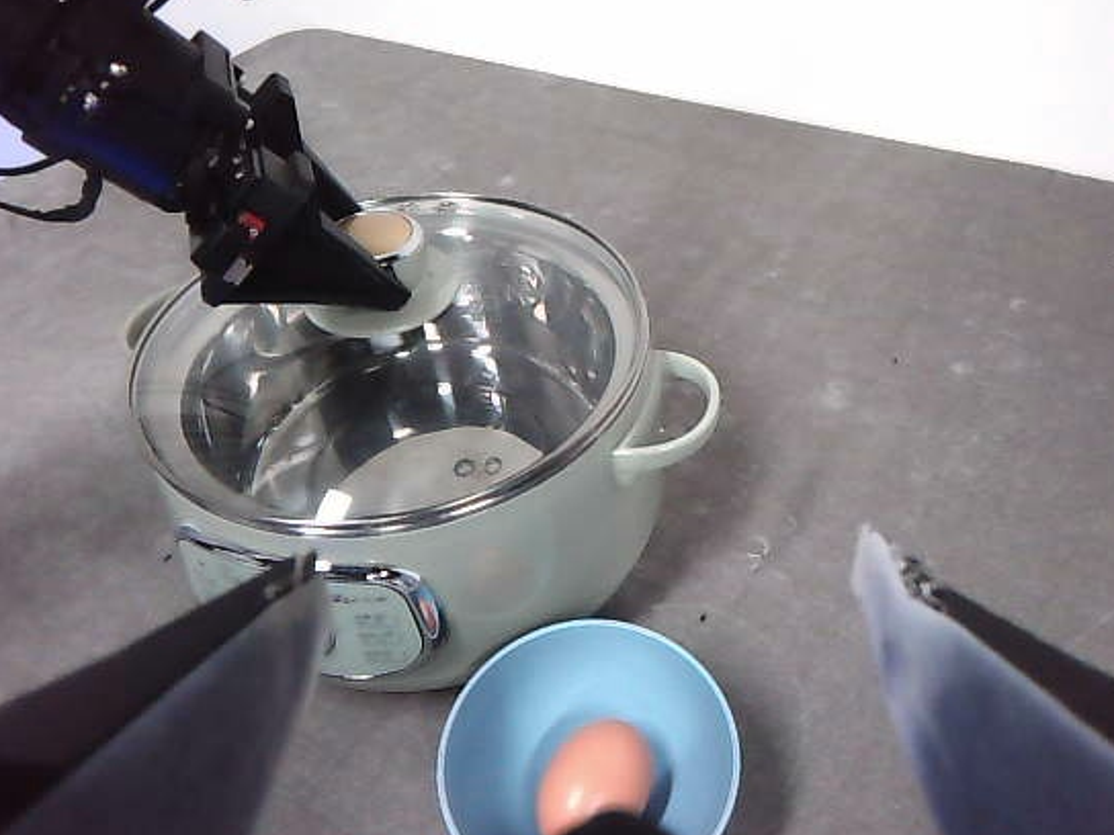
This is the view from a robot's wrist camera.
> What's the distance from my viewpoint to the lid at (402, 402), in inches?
Approximately 20.6 in.
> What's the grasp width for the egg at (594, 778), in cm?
Approximately 3.4 cm.
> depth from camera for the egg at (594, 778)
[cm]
Approximately 37.8 cm.
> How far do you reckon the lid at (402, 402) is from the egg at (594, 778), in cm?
Approximately 23.8 cm.
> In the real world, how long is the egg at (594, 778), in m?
Approximately 0.051 m.
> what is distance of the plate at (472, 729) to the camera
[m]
Approximately 0.386 m.
